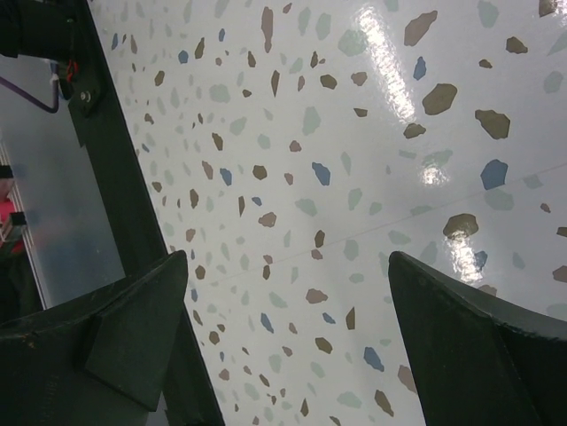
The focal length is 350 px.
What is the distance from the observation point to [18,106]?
0.649 m

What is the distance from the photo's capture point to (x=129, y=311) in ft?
0.313

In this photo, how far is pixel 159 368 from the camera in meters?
0.117

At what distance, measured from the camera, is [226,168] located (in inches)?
12.21

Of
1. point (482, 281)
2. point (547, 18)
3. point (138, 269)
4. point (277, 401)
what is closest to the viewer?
point (547, 18)

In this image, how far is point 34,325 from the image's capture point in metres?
0.070

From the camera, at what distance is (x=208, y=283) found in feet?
1.171

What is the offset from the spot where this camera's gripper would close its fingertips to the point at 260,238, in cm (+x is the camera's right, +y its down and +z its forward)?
(-2.4, -0.1, 14.7)

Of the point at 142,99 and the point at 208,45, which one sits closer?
the point at 208,45

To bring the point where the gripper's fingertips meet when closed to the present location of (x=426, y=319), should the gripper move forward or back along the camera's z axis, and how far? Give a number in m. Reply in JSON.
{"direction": "back", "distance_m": 0.040}

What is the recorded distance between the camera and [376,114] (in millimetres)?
213

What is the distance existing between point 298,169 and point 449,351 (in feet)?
0.602

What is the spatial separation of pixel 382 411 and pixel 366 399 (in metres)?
0.013

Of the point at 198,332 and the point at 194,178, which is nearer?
the point at 194,178

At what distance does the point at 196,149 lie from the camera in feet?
1.092

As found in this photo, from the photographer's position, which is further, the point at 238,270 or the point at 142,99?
the point at 142,99

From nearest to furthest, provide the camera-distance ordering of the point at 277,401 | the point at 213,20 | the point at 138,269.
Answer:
the point at 213,20
the point at 277,401
the point at 138,269

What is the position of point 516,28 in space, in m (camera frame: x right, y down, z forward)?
(0.106, -0.089, 0.162)

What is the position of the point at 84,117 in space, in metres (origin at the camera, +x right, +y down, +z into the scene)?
(-0.279, -0.136, 0.468)

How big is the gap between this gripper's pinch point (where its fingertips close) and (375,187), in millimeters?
98

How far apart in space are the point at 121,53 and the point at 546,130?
41.5 cm

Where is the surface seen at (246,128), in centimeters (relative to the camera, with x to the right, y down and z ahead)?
(-3.6, -7.4, 28.5)

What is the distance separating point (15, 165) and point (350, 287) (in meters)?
0.790

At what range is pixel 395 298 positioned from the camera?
5.61 inches

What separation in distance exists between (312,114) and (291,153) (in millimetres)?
33

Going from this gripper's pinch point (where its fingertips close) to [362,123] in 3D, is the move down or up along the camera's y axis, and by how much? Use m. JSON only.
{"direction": "up", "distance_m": 0.078}

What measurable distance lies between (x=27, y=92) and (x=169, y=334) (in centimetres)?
67.8
